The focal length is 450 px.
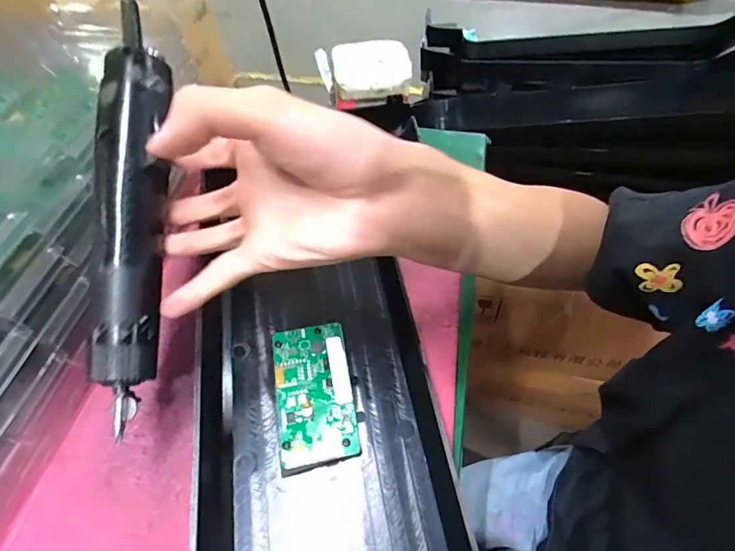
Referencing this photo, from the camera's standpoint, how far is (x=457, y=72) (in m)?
0.72

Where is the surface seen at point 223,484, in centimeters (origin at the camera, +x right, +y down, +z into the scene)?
(-8.5, 12.6, 27.2)

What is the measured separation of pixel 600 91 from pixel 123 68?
61.5 centimetres

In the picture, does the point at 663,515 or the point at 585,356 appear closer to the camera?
the point at 663,515

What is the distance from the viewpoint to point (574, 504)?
1.228 ft

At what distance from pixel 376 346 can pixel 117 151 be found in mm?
196

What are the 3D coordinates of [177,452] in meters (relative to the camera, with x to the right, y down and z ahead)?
(-0.117, 0.111, 0.289)

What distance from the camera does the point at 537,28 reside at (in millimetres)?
2323

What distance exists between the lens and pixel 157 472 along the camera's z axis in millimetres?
283

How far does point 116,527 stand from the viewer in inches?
10.51

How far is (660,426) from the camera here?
0.31 meters

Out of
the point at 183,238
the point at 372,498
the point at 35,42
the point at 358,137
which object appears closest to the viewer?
the point at 358,137

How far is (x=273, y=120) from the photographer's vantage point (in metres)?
0.19

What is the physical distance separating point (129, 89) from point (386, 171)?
6.87 inches

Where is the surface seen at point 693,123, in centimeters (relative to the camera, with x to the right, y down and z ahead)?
(35.0, -16.3, 46.2)

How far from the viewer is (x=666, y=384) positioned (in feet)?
0.99

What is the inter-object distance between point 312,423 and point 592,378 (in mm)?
700

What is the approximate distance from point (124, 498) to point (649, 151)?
1.931 ft

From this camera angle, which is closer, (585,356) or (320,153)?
(320,153)

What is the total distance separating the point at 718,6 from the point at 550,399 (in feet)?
7.00

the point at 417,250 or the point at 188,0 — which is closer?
the point at 417,250

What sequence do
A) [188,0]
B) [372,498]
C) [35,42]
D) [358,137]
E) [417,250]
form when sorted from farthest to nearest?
[188,0] → [35,42] → [372,498] → [417,250] → [358,137]

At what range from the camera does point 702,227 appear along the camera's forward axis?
24.6 cm
